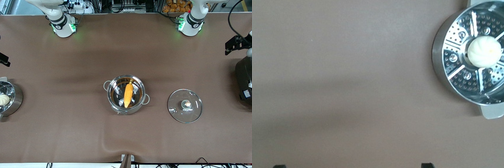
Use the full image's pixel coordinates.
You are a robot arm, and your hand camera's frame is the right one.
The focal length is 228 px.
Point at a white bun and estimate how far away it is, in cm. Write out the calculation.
Location: (483, 52)
Endpoints: (472, 40), (496, 63)
Span in the image = sqrt((496 - 472)^2 + (63 - 40)^2) = 33 px
Real span: about 7.8 cm
Distance = focal length * real span / span in the image = 228 * 7.8 / 33 = 53.9 cm
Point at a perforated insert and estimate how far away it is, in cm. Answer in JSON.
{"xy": [502, 73], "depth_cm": 58.4}
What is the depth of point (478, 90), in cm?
59.0
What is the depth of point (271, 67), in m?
0.565
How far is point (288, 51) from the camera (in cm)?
55.9
